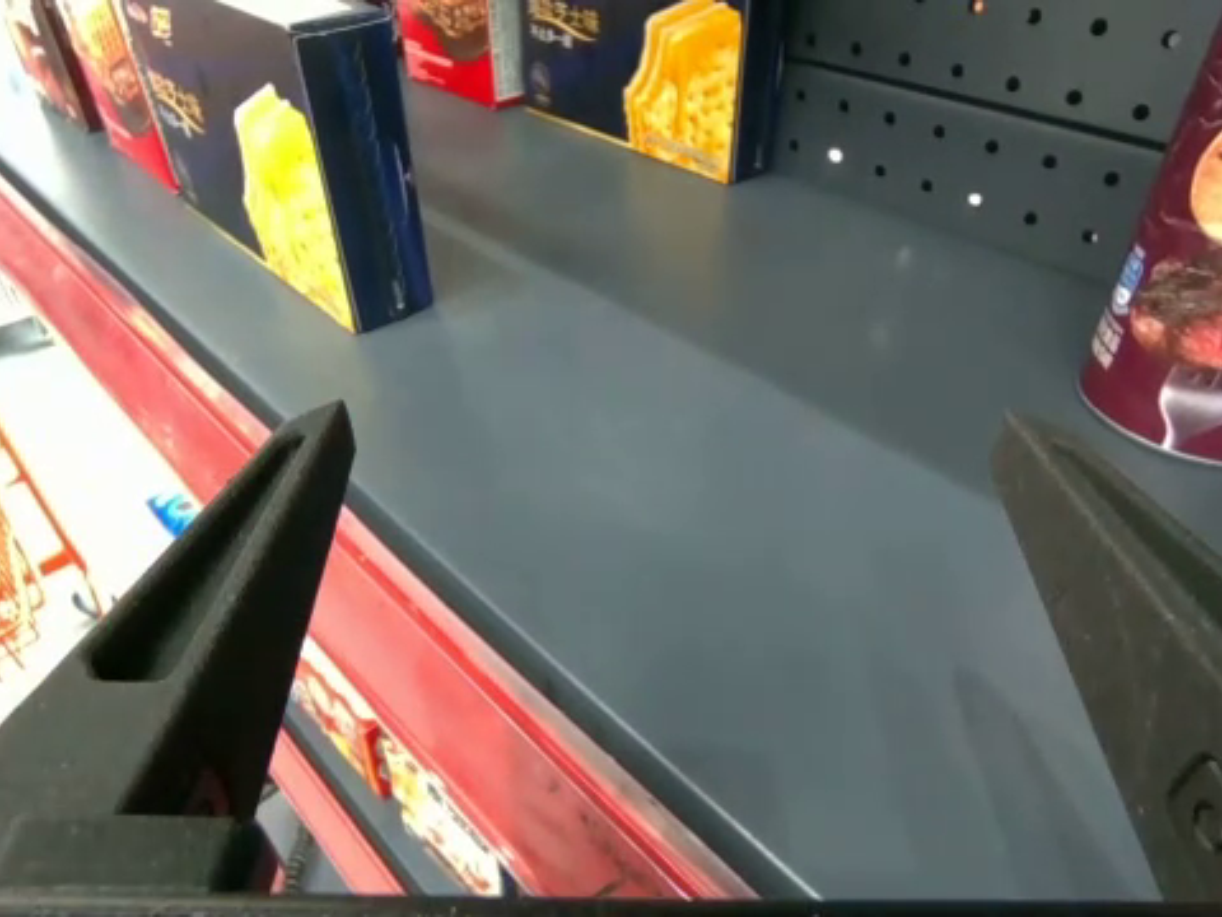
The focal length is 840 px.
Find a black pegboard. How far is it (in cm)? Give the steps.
Location: (1024, 182)
Edges: (945, 228), (975, 107)
Span in the image = sqrt((975 - 945)^2 + (228 - 107)^2) = 125 px
Real span ≈ 5.5 cm
Depth = focal length * real span / span in the image = 840 * 5.5 / 125 = 37.0 cm
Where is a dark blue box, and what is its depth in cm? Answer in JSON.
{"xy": [273, 80], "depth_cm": 26.7}
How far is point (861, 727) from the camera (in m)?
0.201
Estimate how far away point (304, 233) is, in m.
0.304
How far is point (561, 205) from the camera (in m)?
0.413
